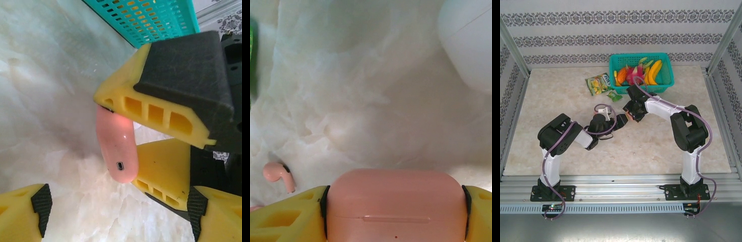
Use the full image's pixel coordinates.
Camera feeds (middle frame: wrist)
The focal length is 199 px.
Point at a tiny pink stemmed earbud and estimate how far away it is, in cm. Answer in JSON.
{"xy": [278, 175], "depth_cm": 16.6}
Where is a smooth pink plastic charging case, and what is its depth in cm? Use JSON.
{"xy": [395, 196], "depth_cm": 7.2}
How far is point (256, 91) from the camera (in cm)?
15.6
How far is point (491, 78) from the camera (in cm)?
7.6
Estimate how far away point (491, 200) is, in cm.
7.5
